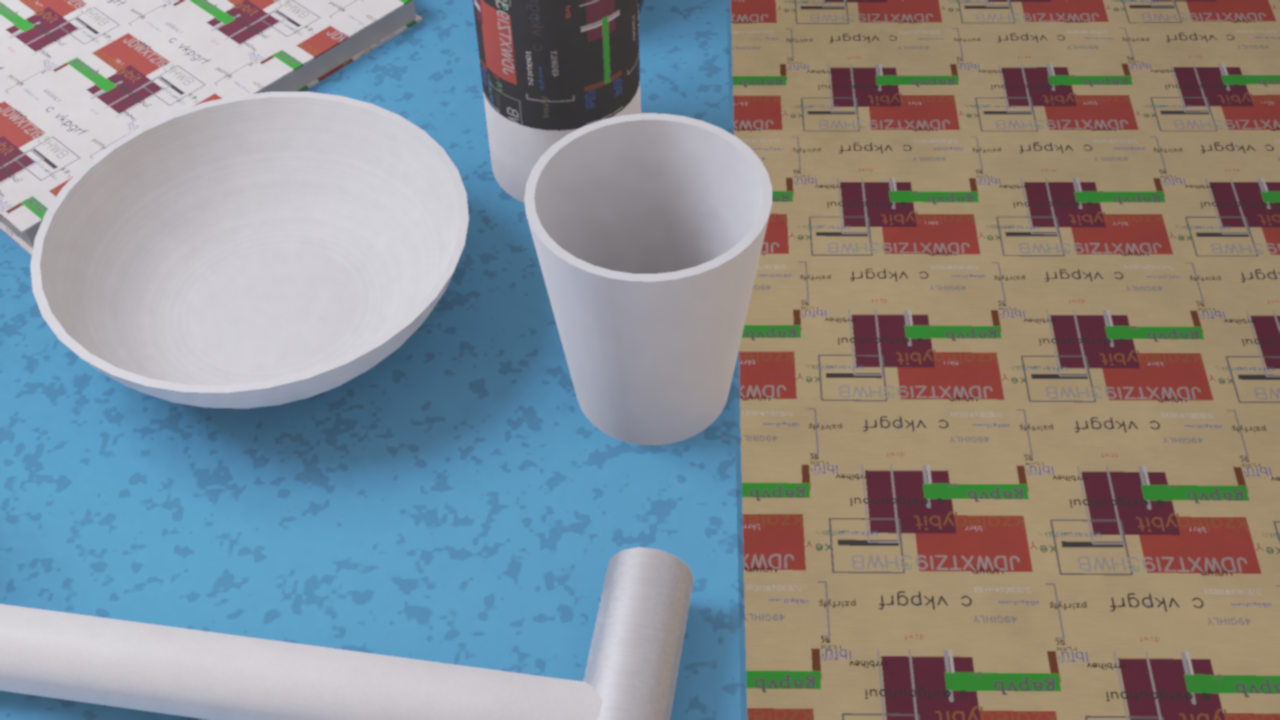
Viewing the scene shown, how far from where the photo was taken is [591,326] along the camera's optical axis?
1.656 ft

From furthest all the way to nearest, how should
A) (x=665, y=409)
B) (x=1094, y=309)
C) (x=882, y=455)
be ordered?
(x=1094, y=309)
(x=882, y=455)
(x=665, y=409)

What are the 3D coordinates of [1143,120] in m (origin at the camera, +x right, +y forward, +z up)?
(0.495, 1.604, 0.236)

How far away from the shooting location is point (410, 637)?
1.653ft

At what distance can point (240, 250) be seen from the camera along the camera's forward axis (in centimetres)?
61.4

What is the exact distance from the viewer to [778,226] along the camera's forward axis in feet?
4.967

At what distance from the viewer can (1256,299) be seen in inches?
56.67

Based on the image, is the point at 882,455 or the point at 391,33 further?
the point at 882,455

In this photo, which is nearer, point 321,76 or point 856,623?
point 321,76

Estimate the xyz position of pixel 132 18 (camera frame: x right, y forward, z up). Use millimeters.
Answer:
(-217, 698, 146)

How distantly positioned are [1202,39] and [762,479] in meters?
0.744

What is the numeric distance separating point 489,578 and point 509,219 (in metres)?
0.166

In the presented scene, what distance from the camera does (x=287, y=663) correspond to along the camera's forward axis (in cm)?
46.9

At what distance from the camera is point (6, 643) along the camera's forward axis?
1.563ft

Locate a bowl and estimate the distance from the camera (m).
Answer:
(251, 248), 0.614 m

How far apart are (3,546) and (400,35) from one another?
0.287 m

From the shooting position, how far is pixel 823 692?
1.186 metres

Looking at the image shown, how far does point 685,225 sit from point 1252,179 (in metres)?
1.149
